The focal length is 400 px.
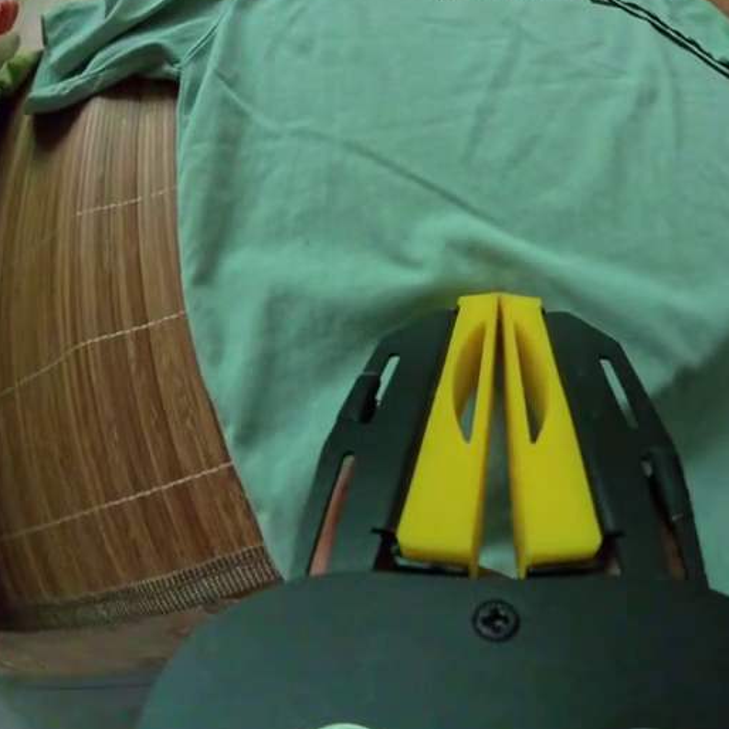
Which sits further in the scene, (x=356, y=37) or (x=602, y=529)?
(x=356, y=37)

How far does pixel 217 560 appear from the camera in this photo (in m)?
0.155

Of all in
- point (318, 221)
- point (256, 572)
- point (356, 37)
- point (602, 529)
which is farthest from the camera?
point (356, 37)

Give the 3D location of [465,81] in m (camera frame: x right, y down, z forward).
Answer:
(0.051, -0.171, 0.198)

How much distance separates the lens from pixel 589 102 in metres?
0.193

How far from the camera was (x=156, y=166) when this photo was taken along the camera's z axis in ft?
0.633

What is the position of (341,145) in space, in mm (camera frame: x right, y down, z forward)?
(-17, -109, 187)

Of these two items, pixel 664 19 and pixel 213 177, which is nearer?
pixel 213 177

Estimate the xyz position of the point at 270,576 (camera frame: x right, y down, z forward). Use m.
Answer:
(-0.043, 0.085, 0.154)

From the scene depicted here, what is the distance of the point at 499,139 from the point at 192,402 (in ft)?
0.661

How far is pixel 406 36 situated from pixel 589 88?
0.131 metres

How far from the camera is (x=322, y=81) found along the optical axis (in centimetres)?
19.8

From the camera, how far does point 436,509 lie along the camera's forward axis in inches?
2.74

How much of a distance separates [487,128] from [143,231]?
0.190m

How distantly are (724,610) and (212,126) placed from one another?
0.852ft

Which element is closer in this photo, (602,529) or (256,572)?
(602,529)

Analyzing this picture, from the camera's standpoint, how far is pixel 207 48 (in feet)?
0.670

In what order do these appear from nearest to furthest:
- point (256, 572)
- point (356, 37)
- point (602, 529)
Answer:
point (602, 529) → point (256, 572) → point (356, 37)

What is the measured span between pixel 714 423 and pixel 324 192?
0.799ft

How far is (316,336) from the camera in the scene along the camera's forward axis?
166mm

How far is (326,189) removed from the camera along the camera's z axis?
182mm

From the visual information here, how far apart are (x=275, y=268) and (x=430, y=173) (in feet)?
0.291

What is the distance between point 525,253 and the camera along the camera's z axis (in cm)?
17.2
